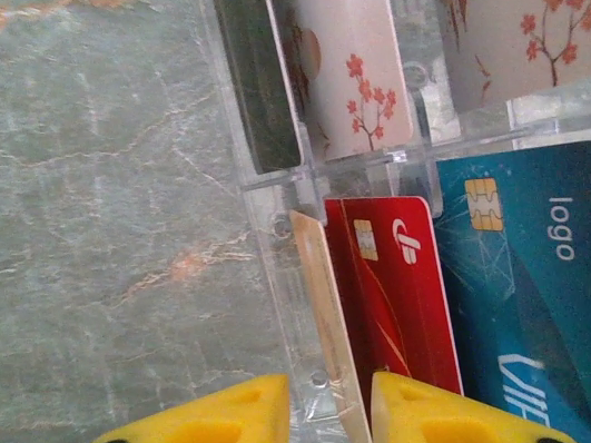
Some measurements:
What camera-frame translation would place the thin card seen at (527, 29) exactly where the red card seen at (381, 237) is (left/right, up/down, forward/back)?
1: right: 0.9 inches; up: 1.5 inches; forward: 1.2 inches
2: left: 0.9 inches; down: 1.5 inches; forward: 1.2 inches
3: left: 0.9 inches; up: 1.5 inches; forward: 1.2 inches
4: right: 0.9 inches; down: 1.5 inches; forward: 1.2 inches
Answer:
2: left: 0.9 inches; down: 1.5 inches; forward: 1.2 inches
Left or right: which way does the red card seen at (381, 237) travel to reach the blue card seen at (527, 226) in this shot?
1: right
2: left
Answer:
1: right
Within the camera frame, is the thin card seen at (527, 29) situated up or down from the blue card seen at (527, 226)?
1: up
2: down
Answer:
1: up
